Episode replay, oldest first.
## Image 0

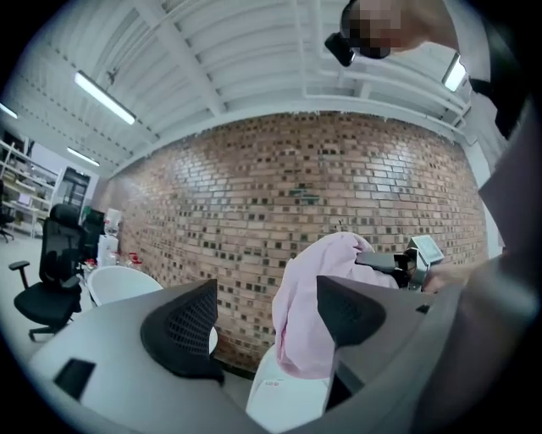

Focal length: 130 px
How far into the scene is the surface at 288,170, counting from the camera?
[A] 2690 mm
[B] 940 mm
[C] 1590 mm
B
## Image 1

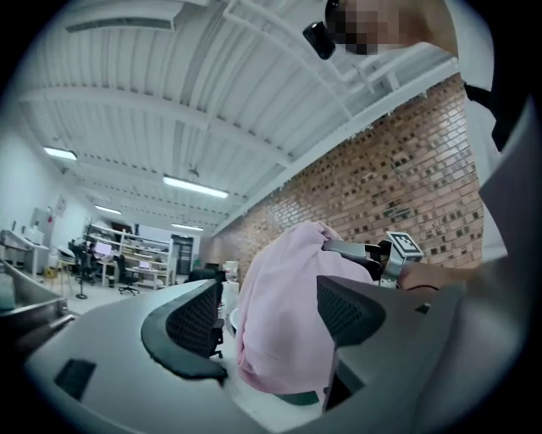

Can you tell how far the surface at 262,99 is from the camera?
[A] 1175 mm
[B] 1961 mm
A
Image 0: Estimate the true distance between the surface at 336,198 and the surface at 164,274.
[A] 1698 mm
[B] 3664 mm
A
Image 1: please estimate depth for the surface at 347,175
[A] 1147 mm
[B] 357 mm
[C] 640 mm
A
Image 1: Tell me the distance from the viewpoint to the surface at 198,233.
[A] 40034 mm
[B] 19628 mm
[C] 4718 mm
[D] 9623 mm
C
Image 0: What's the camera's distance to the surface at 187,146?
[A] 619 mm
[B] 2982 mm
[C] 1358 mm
C
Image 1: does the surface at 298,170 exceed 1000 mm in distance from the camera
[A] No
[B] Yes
B
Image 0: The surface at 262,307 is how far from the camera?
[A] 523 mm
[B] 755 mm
B
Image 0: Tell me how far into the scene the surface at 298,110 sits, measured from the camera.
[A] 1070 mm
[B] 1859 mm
A
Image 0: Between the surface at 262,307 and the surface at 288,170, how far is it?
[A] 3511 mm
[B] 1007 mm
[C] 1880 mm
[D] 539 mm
B
